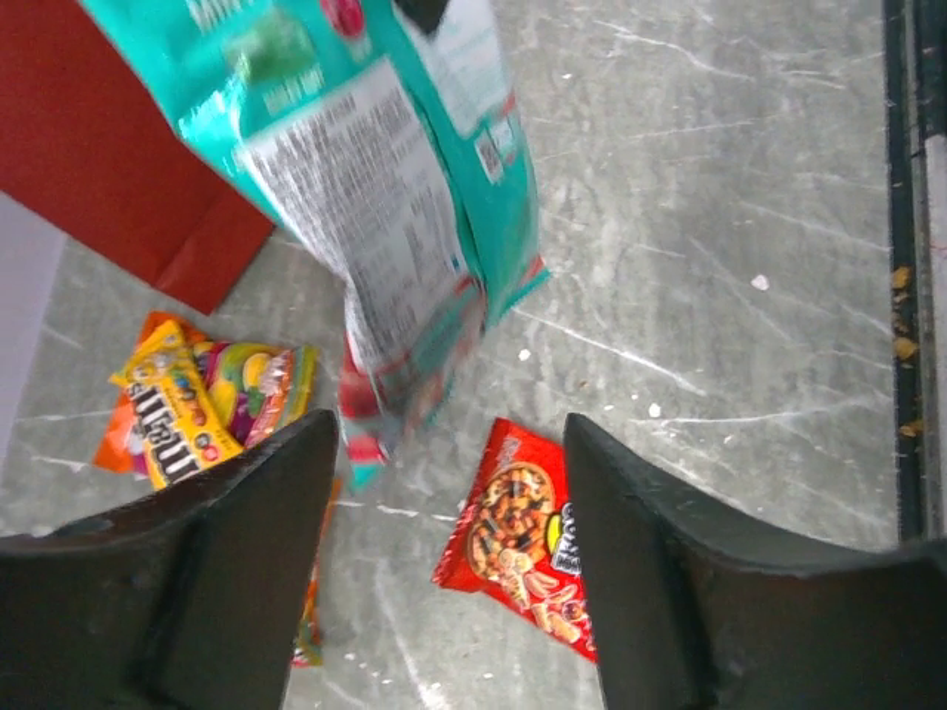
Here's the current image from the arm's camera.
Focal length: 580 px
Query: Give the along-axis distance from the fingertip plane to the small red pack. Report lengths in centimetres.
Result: 5.4 centimeters
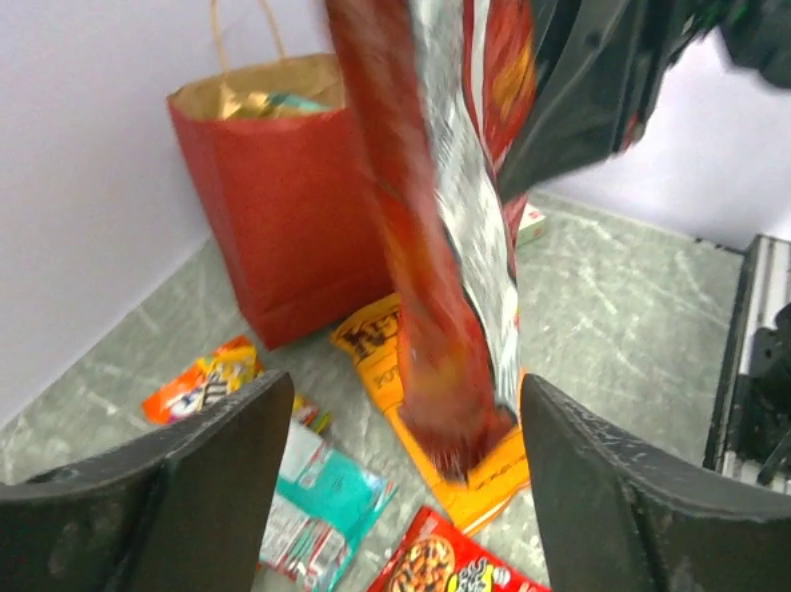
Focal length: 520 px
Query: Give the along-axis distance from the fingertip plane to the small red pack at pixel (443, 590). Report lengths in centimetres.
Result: 3.2 centimeters
